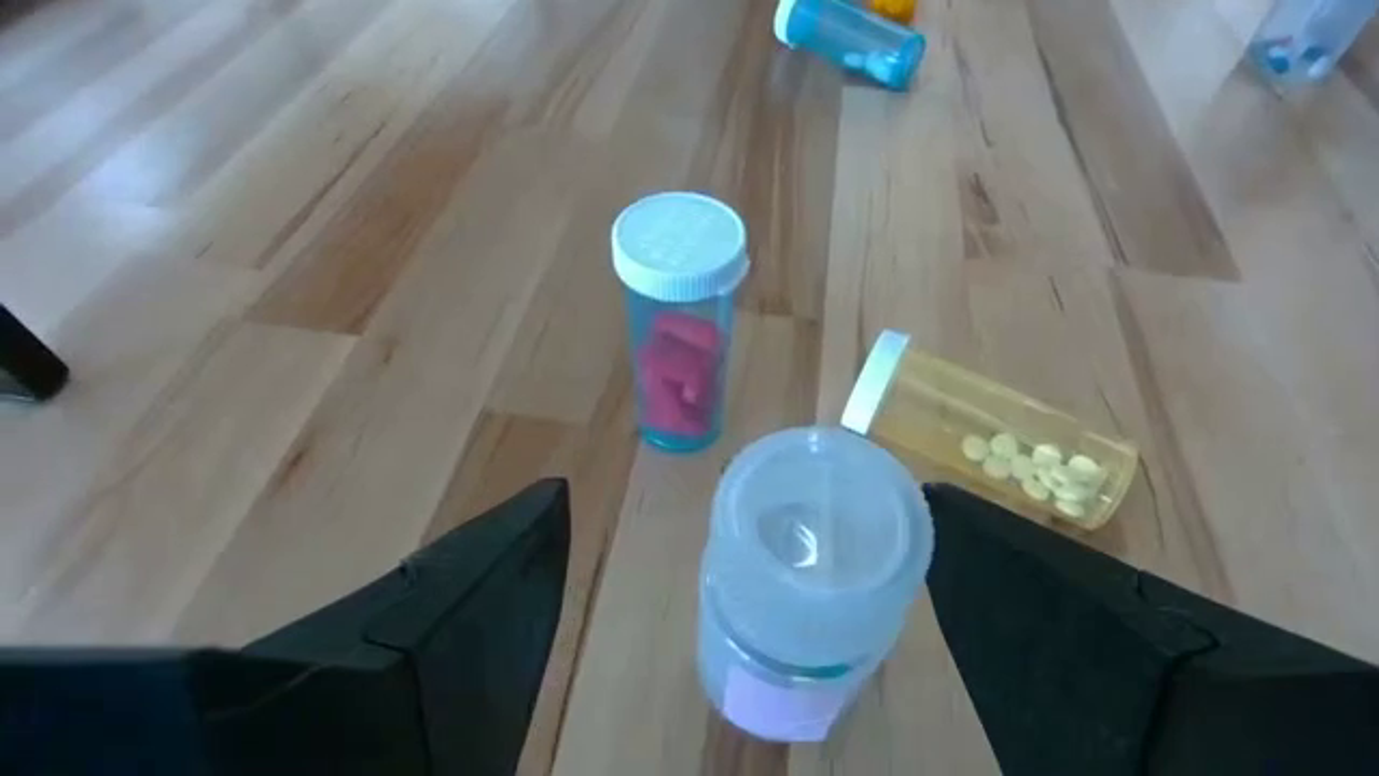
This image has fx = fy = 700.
How wide is the upright pale bottle @ [802, 580], for grasping purposes? Round it. 3 centimetres
Tell me the distance from the viewpoint to the upright pale bottle @ [802, 580]. Round it. 9 centimetres
What's the camera's distance to the yellow bottle @ [996, 432]? Round it. 17 centimetres
